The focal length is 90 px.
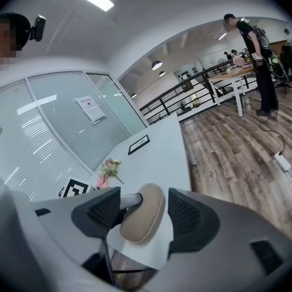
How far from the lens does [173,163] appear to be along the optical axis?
1.073ft

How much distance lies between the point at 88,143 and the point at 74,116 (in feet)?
1.348

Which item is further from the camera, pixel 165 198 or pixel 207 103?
pixel 207 103

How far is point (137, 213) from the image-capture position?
0.582 feet

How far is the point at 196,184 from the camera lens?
34.55 inches

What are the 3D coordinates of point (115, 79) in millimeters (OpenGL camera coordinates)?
(-862, 1934, -2084)

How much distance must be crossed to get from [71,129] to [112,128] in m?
0.697

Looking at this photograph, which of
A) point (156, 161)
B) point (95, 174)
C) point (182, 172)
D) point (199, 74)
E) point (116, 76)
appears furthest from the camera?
point (116, 76)

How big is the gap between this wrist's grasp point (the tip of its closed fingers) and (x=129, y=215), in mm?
143

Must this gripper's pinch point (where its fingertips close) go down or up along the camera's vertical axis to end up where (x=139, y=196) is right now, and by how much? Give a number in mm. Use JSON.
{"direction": "down", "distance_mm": 64}

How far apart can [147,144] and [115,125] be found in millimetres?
1139

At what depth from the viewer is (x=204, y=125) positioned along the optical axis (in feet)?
5.224

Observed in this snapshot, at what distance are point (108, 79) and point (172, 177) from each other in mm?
2750

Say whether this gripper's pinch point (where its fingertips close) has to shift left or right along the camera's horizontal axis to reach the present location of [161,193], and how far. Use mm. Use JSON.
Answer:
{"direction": "right", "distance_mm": 57}

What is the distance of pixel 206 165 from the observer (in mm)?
967

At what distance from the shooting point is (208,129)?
1429 millimetres

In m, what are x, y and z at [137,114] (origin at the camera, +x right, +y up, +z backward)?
(-0.259, 0.943, -2.467)

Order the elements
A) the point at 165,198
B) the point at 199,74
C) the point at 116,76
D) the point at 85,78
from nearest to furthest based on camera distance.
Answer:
the point at 165,198
the point at 85,78
the point at 199,74
the point at 116,76

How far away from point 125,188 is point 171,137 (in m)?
0.370

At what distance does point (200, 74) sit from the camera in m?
1.609

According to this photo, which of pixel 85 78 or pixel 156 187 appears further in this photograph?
pixel 85 78

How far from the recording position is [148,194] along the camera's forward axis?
218mm

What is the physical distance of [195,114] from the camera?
85.55 inches

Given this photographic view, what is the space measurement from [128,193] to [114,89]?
8.169 ft

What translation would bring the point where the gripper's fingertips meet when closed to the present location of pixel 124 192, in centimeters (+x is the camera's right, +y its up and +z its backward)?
(-8.8, -15.6, -25.3)

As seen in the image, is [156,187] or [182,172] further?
[182,172]

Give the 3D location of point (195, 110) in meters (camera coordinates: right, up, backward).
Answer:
(1.480, 1.064, -2.291)
